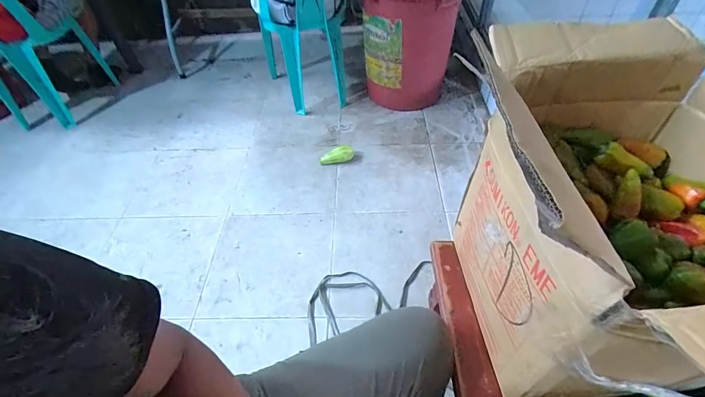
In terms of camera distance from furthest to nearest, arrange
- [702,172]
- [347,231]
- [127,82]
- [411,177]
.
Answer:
1. [127,82]
2. [411,177]
3. [347,231]
4. [702,172]

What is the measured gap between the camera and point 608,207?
0.53 meters

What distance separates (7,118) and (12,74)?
19.5 centimetres

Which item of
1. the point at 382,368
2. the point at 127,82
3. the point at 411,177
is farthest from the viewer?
the point at 127,82

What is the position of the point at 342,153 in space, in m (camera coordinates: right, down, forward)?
(-0.040, -0.185, 1.483)

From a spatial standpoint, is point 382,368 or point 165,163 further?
point 165,163

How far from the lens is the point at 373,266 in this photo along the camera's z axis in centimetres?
115.4

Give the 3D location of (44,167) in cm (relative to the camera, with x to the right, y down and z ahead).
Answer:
(-142.9, -14.5, 168.5)

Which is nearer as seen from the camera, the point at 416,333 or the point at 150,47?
the point at 416,333

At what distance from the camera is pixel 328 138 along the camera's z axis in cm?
164.0

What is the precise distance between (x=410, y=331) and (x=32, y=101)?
2075mm

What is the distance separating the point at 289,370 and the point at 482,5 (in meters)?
2.10

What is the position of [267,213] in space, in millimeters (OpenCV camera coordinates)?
(-313, 55, 1334)

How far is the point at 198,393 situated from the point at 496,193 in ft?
1.34

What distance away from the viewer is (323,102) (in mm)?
1787

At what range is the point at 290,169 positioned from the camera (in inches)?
58.68

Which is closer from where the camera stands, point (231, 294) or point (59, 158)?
point (231, 294)

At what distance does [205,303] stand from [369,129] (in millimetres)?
995

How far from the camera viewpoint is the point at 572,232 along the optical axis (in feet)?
0.92

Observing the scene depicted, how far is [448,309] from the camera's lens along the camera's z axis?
627mm

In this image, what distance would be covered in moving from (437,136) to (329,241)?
725 millimetres

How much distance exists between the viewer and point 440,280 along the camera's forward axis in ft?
2.19

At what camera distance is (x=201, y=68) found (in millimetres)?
2127
